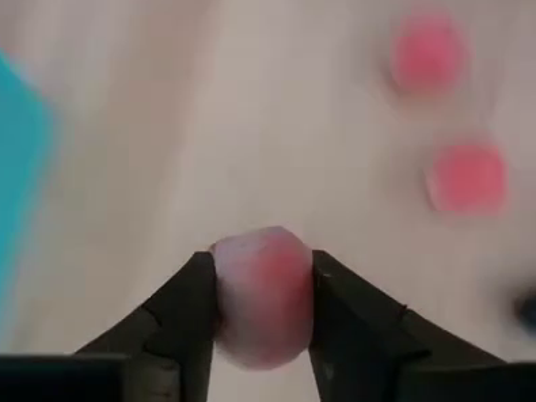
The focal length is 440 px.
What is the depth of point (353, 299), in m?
0.08
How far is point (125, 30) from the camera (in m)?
0.22
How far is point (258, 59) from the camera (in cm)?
21.5
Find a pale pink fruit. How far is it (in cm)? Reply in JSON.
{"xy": [259, 295], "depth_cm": 8.9}
